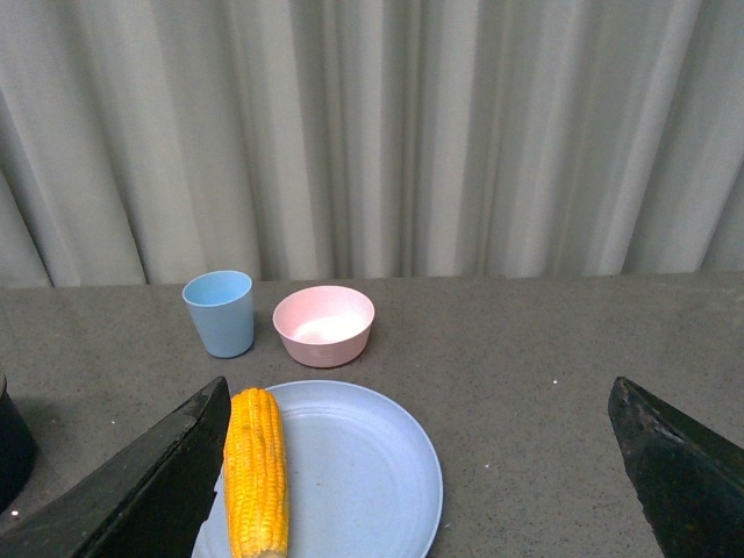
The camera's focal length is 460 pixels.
If the hand keeps moving straight where it points, how far until the fingertips are level with the corn?
13.8 cm
how far left-right is the corn relative to the hand
left: 9.2 cm
